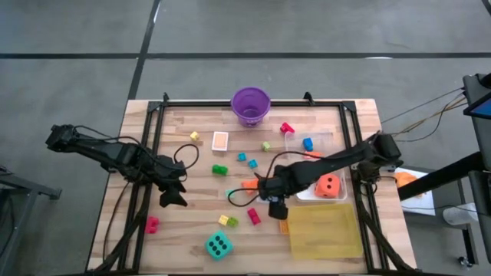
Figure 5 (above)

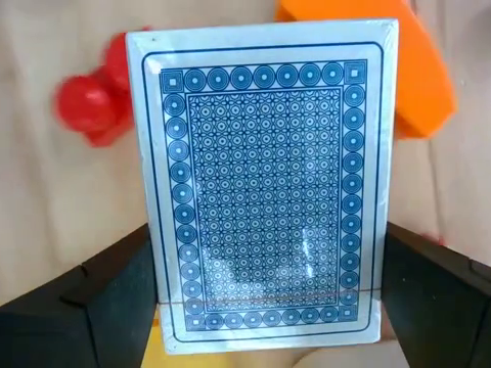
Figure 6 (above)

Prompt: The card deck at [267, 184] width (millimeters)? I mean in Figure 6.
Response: 64 mm

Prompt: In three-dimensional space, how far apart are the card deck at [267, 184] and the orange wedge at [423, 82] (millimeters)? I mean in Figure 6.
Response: 107 mm

